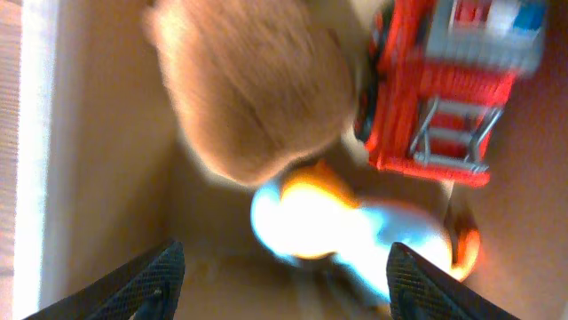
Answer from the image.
Measured along the approach axis, the fingertips are short of the plush at (259, 84) by 3cm.
Depth aside, aligning with the plush at (259, 84) needs a move of 1cm to the left and 5cm up.
